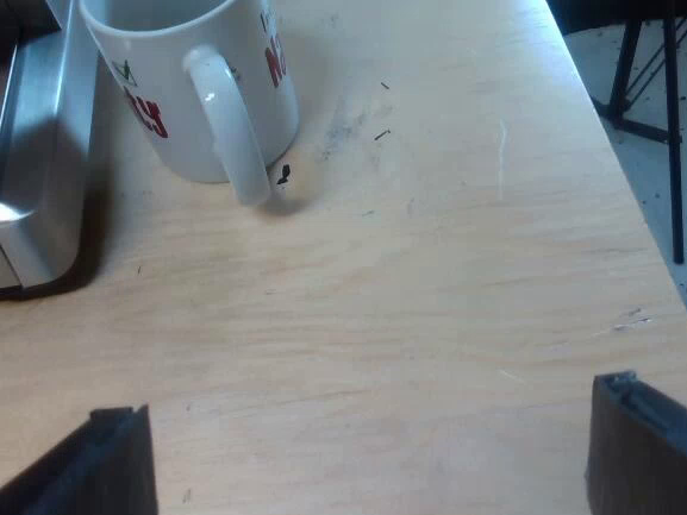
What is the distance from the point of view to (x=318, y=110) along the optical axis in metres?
0.402

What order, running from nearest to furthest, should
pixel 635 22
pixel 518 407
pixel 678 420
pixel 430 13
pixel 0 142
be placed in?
pixel 678 420
pixel 518 407
pixel 0 142
pixel 430 13
pixel 635 22

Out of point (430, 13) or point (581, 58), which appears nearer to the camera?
point (430, 13)

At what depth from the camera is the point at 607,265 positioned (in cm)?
31.9

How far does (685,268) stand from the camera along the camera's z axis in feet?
3.583

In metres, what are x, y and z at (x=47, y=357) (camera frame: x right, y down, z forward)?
(-0.135, 0.046, 0.334)

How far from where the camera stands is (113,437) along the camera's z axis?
97 millimetres

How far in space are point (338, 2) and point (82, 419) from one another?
0.942ft

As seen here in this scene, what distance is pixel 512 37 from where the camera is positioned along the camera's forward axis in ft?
1.357

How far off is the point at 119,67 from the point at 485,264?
184 millimetres

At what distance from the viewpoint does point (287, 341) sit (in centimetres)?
32.0

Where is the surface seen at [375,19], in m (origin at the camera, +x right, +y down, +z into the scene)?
(0.019, -0.142, 0.440)

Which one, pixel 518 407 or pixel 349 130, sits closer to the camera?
pixel 518 407

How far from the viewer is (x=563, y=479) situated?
10.56 inches

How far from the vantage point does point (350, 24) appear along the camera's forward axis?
44.0 cm

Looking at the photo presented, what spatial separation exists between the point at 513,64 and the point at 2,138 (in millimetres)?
261

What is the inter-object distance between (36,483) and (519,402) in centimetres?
23.3

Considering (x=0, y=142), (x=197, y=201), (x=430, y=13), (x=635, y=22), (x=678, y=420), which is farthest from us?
(x=635, y=22)

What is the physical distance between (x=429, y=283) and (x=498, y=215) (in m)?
0.049

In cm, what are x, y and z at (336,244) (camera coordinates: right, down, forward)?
(-0.3, -0.6, 34.7)

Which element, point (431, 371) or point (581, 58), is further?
point (581, 58)

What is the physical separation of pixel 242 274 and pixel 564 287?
147 millimetres

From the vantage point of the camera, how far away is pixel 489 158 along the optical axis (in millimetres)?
365
